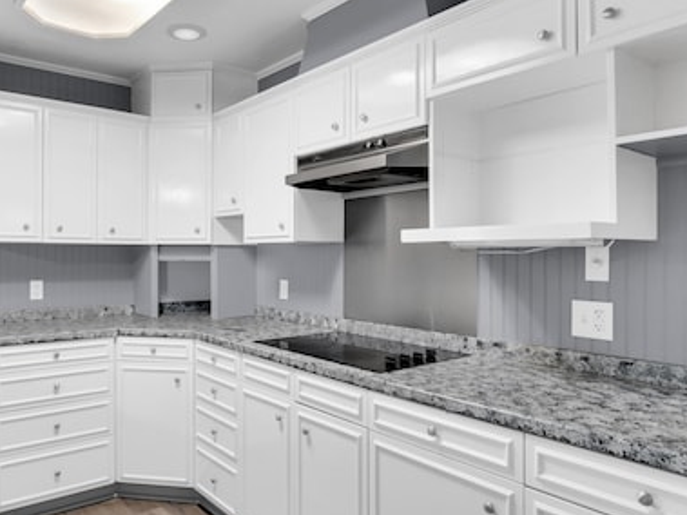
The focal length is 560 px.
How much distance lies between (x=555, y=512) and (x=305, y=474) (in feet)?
3.31

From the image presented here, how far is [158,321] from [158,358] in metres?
0.42

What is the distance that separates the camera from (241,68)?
11.4 ft

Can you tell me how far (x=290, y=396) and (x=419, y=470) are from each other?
0.67m

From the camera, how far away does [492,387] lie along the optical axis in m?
1.78

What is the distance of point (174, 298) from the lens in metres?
3.61

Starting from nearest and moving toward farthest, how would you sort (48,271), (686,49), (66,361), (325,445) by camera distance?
1. (686,49)
2. (325,445)
3. (66,361)
4. (48,271)

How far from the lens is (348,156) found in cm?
251

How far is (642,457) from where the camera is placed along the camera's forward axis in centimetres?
130

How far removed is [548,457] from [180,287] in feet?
8.92

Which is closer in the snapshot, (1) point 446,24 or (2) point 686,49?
(2) point 686,49

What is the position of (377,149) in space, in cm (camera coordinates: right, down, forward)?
(13, -45, 235)

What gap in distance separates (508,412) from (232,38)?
2412 mm

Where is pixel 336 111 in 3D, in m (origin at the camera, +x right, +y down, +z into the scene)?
(-0.04, -0.66, 2.53)

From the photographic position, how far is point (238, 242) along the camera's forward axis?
3414mm

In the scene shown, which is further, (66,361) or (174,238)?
(174,238)

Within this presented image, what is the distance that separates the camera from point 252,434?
2458mm

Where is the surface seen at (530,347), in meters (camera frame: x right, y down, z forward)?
(0.69, 0.34, 2.21)

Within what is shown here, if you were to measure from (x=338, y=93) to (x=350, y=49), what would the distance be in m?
0.21

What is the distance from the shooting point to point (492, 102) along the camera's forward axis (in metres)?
2.19

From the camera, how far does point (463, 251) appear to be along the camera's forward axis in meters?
2.45

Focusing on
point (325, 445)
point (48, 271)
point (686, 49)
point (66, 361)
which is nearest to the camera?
point (686, 49)

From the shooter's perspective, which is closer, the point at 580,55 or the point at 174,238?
the point at 580,55
